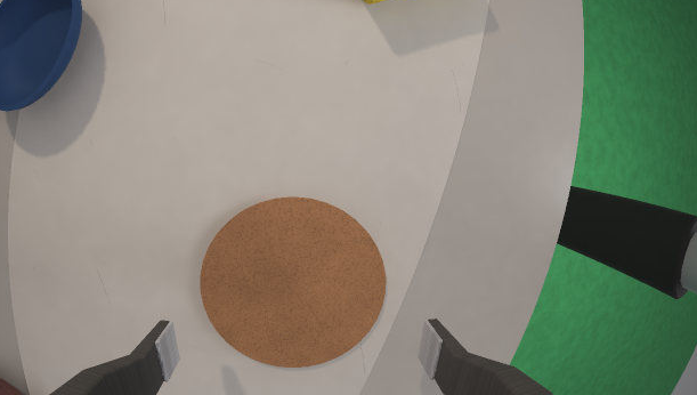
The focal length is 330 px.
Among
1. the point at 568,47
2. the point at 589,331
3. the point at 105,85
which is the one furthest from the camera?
the point at 589,331

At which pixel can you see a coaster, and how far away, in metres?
(292, 282), 0.152 metres

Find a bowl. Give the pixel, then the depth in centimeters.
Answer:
[30,40], 10.5 centimeters

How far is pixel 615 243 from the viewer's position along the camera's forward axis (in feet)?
0.948

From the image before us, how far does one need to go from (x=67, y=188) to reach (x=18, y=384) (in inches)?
7.75

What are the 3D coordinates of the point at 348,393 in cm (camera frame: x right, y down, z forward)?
(0.3, 11.8, 17.2)

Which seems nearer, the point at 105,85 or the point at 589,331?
the point at 105,85

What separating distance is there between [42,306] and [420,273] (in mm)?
235

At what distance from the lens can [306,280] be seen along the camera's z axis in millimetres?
152

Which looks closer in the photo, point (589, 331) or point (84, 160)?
point (84, 160)

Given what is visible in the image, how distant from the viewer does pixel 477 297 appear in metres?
0.177

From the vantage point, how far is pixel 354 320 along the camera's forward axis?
16.0 centimetres

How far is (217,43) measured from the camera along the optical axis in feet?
0.437

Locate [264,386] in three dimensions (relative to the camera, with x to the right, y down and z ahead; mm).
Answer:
(-47, 110, 162)

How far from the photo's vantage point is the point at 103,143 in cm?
12.9

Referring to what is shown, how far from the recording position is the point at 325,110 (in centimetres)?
14.7

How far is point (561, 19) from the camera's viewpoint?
0.163 meters

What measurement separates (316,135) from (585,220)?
1.237 ft

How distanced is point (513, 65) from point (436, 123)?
0.065 metres
